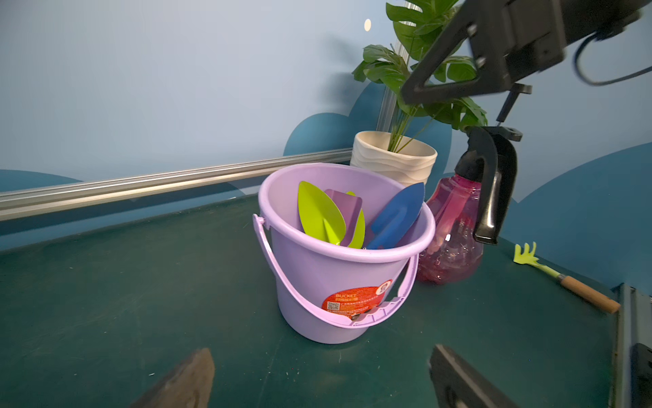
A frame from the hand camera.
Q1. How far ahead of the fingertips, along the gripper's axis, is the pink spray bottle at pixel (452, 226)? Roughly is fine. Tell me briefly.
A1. I'd say 0.26 metres.

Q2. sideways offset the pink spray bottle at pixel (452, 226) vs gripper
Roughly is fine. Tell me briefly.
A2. Estimate: 0.21 metres right.

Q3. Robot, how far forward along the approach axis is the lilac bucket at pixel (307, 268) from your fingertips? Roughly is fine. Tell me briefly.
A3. 0.11 metres more.

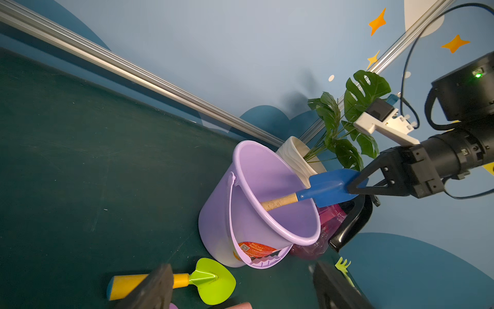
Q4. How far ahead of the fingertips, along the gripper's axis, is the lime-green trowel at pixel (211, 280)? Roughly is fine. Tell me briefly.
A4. I'd say 0.11 metres.

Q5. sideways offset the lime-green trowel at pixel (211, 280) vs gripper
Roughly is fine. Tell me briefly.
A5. Estimate: 0.05 metres left.

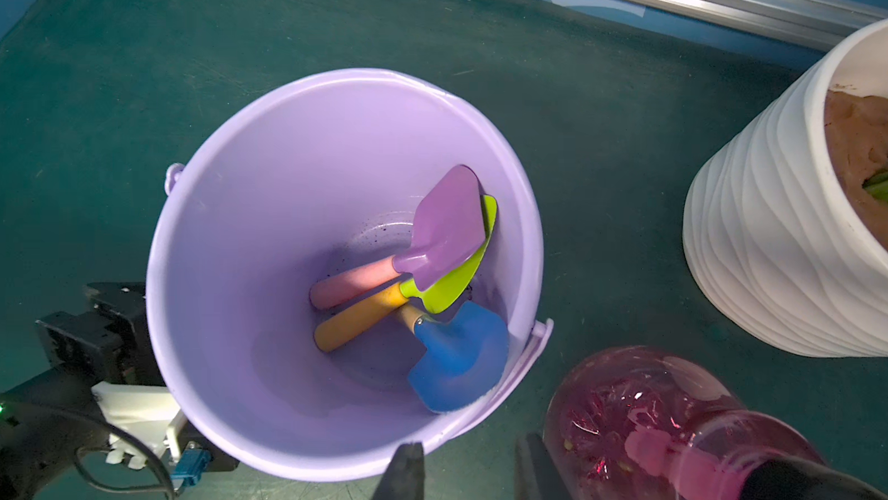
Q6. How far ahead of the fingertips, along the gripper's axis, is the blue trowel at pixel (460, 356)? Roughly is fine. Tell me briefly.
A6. I'd say 0.08 metres.

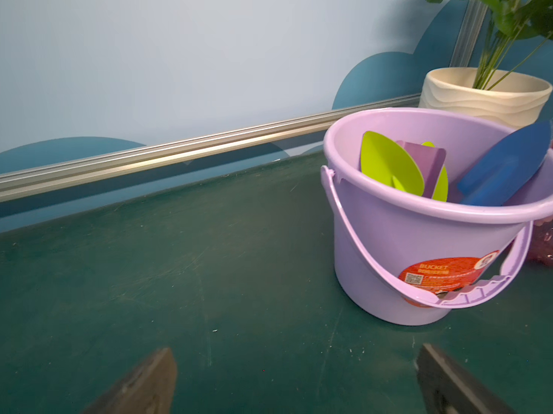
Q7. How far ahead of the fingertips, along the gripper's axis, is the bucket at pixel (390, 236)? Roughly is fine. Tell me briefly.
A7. I'd say 0.10 metres.

